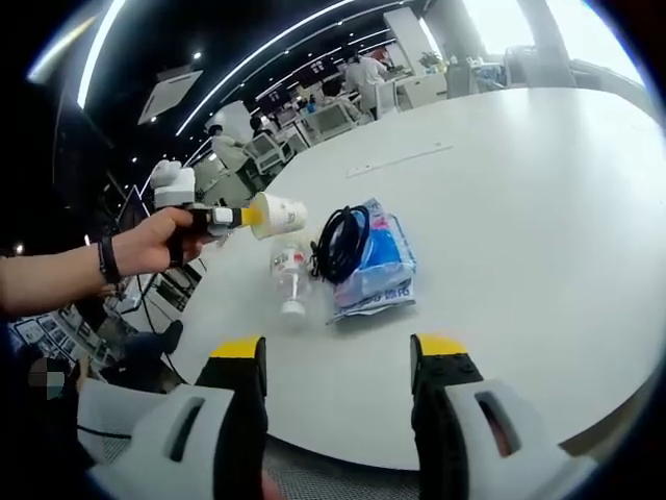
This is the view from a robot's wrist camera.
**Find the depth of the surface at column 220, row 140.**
The surface at column 220, row 140 sits about 295.2 centimeters away.

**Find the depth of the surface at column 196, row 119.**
The surface at column 196, row 119 sits about 384.8 centimeters away.

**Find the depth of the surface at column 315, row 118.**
The surface at column 315, row 118 sits about 224.8 centimeters away.

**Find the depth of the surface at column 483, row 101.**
The surface at column 483, row 101 sits about 59.0 centimeters away.

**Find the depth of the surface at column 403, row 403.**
The surface at column 403, row 403 sits about 15.2 centimeters away.

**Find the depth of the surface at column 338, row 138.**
The surface at column 338, row 138 sits about 102.5 centimeters away.

